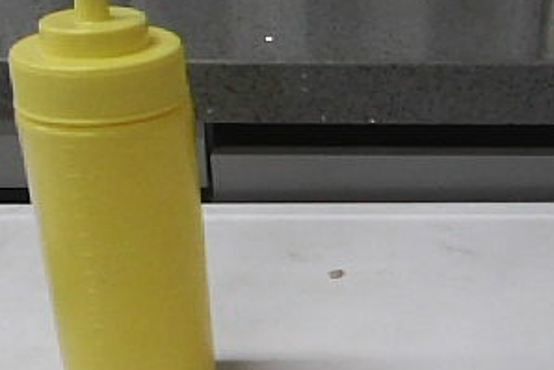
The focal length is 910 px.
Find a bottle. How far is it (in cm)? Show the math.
Position in the image: (103, 99)
Edge pixels: (28, 175), (193, 150)
Size in the image = sqrt((193 - 28)**2 + (175 - 150)**2) = 167 px
Actual size ~ 5.9 cm
Depth = focal length * actual size / size in the image = 910 * 5.9 / 167 = 32.1 cm
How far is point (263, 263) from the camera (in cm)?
52.2
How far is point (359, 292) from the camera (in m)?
0.494
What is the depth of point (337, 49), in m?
0.572
